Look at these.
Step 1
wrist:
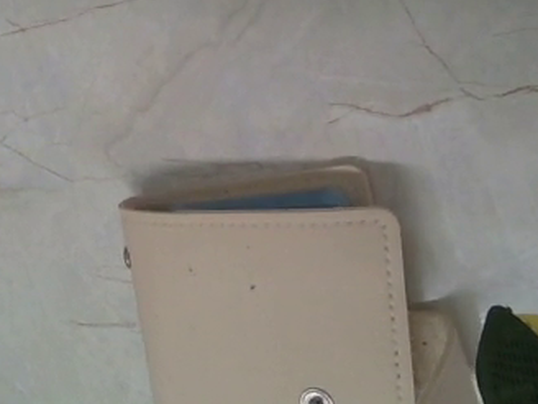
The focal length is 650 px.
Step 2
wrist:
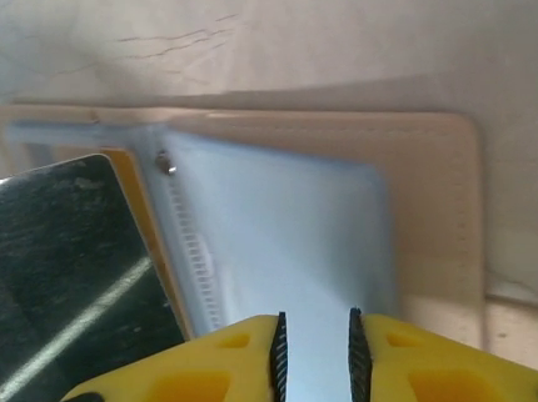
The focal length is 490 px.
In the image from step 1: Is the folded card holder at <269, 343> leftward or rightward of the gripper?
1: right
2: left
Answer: 1
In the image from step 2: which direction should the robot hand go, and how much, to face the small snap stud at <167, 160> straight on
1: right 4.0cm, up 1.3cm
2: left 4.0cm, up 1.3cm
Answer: 2
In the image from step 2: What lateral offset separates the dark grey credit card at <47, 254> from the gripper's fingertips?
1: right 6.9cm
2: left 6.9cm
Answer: 2
